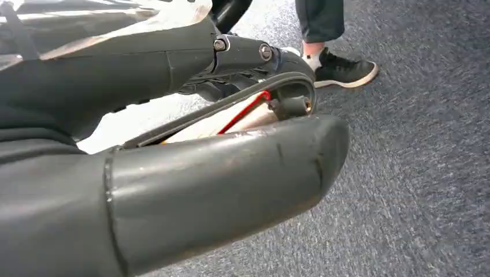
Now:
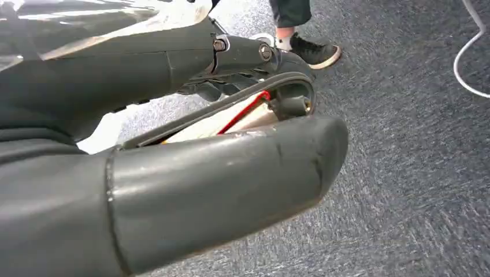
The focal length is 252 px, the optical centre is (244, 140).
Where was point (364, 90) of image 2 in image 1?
[410, 115]
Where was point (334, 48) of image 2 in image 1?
[371, 65]
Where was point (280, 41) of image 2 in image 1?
[308, 57]
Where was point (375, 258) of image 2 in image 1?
out of view
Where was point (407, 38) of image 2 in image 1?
[463, 55]
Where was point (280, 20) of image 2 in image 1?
[309, 35]
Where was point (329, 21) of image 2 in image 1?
[362, 33]
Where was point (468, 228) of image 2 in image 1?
out of view
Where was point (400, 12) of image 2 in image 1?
[451, 23]
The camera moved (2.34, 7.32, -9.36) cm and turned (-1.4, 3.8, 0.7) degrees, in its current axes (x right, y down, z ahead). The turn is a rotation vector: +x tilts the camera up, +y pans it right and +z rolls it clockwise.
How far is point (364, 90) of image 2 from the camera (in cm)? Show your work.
Match in image 1: (410, 115)
Lens distortion: small
With the camera's turn undone = (410, 115) rotated by (1.4, -3.8, -0.7) degrees = (387, 108)
Parallax in x = 387 - 364 = 23 px
Pixels from centre = 387 - 244 = 143 px
Depth = (focal length * move right - pixels from centre * move ahead) / parallax = (252 * 2.34 - 143 * (-9.36)) / 23 = (589.68 - (-1338.48)) / 23 = 1928.16 / 23 = 83.8 cm
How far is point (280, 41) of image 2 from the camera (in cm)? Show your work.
Match in image 1: (308, 57)
Lens distortion: small
With the camera's turn undone = (308, 57) rotated by (1.4, -3.8, -0.7) degrees = (290, 51)
Parallax in x = 290 - 280 = 10 px
Pixels from centre = 290 - 244 = 46 px
Depth = (focal length * move right - pixels from centre * move ahead) / parallax = (252 * 2.34 - 46 * (-9.36)) / 10 = (589.68 - (-430.56)) / 10 = 1020.24 / 10 = 102.0 cm
